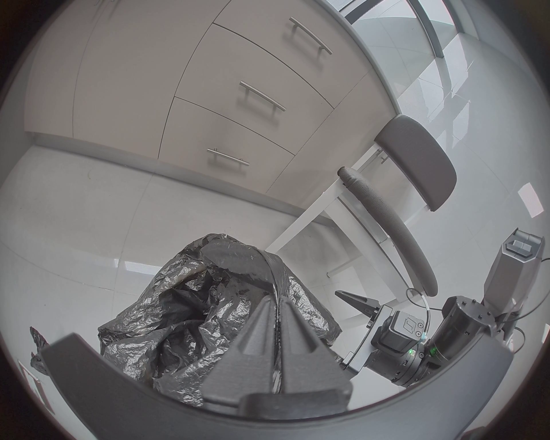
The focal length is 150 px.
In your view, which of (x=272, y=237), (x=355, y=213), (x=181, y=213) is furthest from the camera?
(x=272, y=237)

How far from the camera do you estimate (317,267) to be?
0.754m

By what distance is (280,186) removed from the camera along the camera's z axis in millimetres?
659

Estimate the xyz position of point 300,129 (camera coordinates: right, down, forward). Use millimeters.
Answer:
(90, -315, 460)

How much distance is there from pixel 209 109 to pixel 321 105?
13.88 inches

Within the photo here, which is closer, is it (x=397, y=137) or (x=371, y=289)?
(x=397, y=137)

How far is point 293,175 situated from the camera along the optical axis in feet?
2.038

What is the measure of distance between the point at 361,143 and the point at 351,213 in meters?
0.486

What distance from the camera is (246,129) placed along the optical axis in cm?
42.5

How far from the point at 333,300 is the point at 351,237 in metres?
0.543

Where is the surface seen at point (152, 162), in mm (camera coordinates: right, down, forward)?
(-477, -223, 453)

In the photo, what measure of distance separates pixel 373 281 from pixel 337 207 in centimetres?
92.9

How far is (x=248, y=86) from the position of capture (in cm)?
30.3

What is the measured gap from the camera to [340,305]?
0.663 meters

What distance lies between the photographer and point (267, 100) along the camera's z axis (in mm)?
365

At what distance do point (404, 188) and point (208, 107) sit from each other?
1.194 meters

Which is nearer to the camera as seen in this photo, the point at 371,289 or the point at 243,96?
the point at 243,96

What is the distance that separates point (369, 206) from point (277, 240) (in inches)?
9.16

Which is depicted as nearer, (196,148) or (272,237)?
(196,148)

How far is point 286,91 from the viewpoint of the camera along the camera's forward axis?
350mm

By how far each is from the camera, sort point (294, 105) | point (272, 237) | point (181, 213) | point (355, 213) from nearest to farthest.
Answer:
point (355, 213) < point (294, 105) < point (181, 213) < point (272, 237)

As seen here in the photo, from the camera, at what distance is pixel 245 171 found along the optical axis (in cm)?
55.2

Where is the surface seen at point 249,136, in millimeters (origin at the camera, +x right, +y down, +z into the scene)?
(-83, -275, 446)
